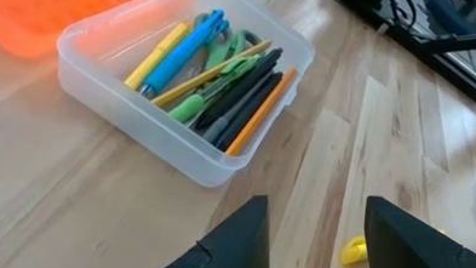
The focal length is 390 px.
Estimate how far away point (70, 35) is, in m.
0.23
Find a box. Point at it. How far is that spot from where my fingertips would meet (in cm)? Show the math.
Where the fingertips would meet: pixel (323, 217), depth ~ 11.0 cm
Box: pixel (108, 41), depth ~ 27.7 cm
Forward = object depth - fingertip depth = 27.7 - 11.0 = 16.7 cm
Right of the fingertips ~ -13.7 cm
Down from the fingertips ~ -9.5 cm
Distance = sqrt(forward**2 + right**2 + down**2) = sqrt(16.7**2 + (-13.7)**2 + (-9.5)**2) = 23.6 cm
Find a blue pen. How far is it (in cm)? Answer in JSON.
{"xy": [213, 26], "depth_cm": 34.3}
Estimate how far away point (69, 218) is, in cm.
19.6
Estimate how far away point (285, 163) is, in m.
0.32
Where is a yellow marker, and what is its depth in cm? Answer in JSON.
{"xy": [181, 30], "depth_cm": 32.9}
